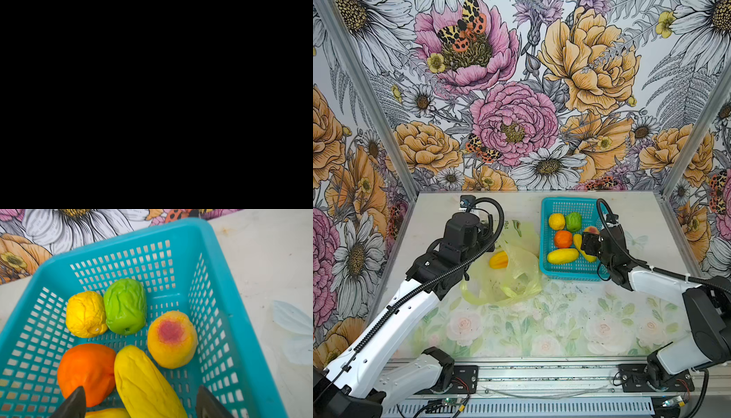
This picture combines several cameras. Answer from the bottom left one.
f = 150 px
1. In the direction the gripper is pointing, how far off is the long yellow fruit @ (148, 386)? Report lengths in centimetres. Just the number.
4.7
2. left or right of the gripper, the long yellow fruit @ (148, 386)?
right
